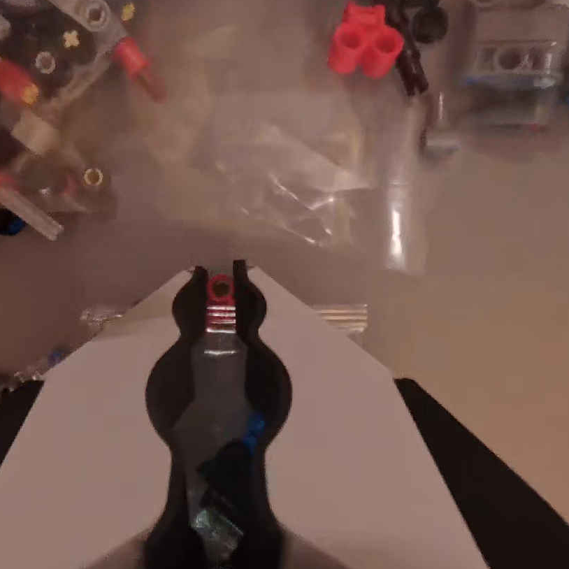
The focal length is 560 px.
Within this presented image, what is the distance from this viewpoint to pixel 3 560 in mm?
60

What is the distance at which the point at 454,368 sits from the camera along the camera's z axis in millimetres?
157

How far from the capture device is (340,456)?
0.080m

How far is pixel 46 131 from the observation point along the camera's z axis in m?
0.141
